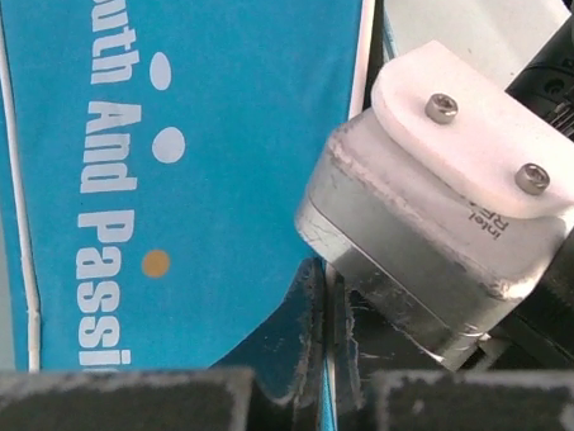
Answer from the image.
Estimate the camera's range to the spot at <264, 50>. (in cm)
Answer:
16.1 centimetres
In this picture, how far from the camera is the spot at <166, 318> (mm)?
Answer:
173 millimetres
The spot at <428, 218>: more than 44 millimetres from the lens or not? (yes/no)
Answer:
yes
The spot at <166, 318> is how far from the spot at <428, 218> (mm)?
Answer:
107 millimetres
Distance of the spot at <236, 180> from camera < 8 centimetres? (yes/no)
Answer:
no
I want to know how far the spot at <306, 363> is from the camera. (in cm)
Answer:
8.1 centimetres
